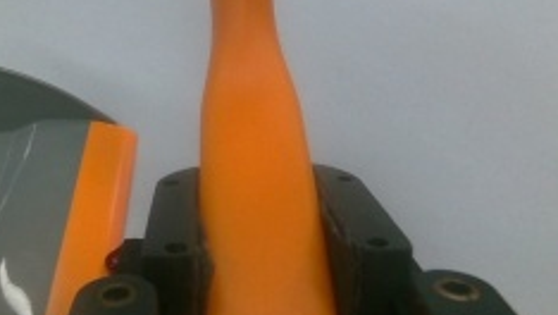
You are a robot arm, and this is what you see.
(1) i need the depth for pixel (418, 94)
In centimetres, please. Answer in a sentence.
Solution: I'd estimate 22.1 centimeters.
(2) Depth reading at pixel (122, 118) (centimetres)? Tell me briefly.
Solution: 18.8 centimeters.
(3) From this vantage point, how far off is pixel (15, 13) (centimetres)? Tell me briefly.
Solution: Looks like 21.7 centimeters.
